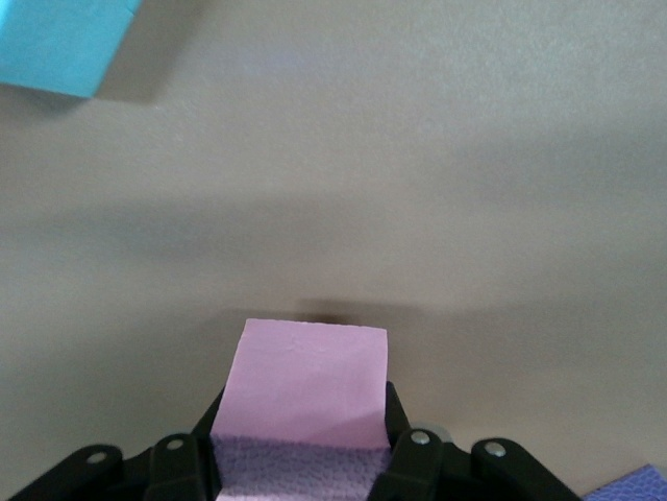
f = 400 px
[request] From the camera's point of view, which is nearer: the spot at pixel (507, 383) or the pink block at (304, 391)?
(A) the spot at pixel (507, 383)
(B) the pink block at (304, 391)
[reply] (B) the pink block at (304, 391)
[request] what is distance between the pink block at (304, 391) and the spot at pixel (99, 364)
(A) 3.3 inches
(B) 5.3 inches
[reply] (B) 5.3 inches
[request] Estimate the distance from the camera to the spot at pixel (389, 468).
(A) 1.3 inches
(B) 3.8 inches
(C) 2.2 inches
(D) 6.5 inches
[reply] (B) 3.8 inches
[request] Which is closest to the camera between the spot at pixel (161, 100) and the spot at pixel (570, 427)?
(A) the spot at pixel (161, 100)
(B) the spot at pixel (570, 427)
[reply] (A) the spot at pixel (161, 100)
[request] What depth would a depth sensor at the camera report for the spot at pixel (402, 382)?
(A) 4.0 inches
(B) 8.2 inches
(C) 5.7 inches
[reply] (B) 8.2 inches
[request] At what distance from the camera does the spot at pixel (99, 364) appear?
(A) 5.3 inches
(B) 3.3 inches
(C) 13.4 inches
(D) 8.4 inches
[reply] (D) 8.4 inches
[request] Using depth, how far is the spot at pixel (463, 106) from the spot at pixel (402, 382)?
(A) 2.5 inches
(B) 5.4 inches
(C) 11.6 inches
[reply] (B) 5.4 inches
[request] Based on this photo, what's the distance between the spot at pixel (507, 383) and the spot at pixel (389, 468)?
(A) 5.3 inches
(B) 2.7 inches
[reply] (A) 5.3 inches
